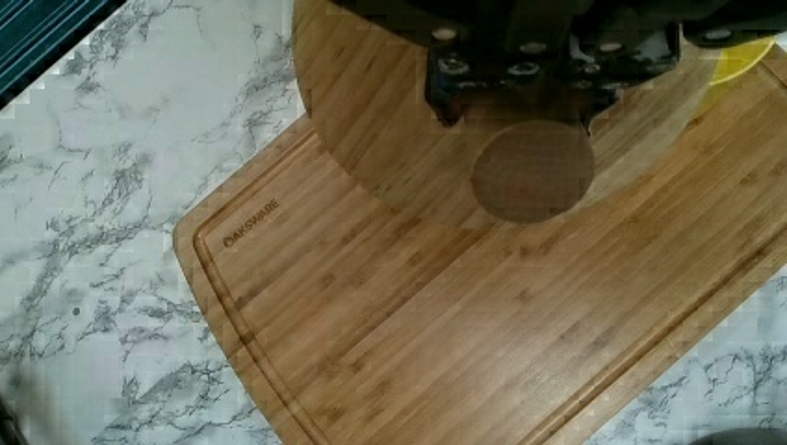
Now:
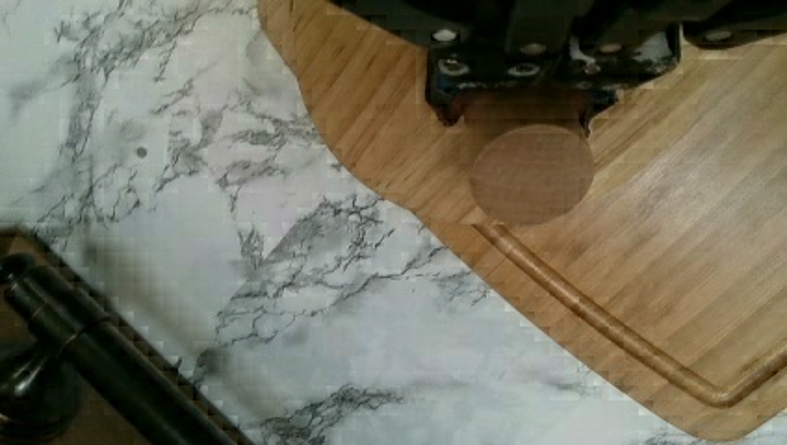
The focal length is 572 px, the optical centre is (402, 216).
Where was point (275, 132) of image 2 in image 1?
[167, 310]
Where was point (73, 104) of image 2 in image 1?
[41, 272]
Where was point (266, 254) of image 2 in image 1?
[138, 397]
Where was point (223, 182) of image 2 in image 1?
[123, 340]
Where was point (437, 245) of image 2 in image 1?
[254, 405]
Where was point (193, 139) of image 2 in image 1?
[113, 308]
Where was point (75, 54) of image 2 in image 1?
[54, 240]
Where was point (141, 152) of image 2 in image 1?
[76, 311]
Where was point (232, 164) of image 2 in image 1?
[133, 328]
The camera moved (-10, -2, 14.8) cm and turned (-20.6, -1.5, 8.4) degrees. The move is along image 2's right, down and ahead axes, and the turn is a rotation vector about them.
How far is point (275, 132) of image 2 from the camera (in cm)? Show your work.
Match in image 1: (167, 310)
Lens distortion: small
Without the rotation = (167, 310) rotated by (20.6, 1.5, -8.4) degrees = (186, 135)
Disparity in x = 186 - 275 = -89 px
Pixels from centre = 186 - 402 = -216 px
Depth = (focal length * move right - pixels from centre * move ahead) / disparity = (572 * (-10) - (-216) * 14.8) / (-89) = (-5720 - (-3196.8)) / (-89) = -2523.2 / (-89) = 28.4 cm
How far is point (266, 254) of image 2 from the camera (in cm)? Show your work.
Match in image 1: (138, 397)
Lens distortion: small
Without the rotation = (138, 397) rotated by (20.6, 1.5, -8.4) degrees = (183, 218)
Disparity in x = 183 - 266 = -83 px
Pixels from centre = 183 - 402 = -219 px
Depth = (focal length * move right - pixels from centre * move ahead) / disparity = (572 * (-10) - (-219) * 14.8) / (-83) = (-5720 - (-3241.2)) / (-83) = -2478.8 / (-83) = 29.9 cm
